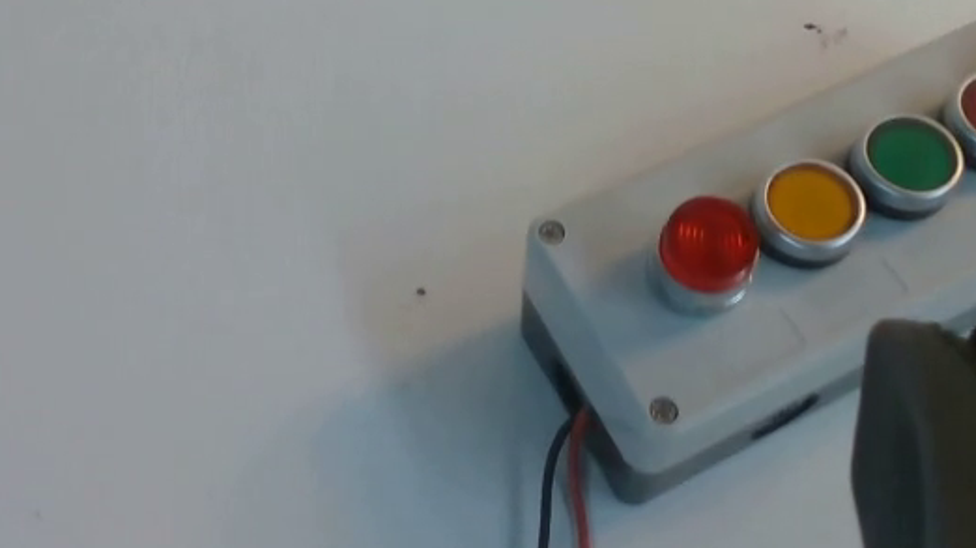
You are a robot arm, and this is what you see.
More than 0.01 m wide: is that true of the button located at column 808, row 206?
Yes

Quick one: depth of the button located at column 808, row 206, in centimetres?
29 cm

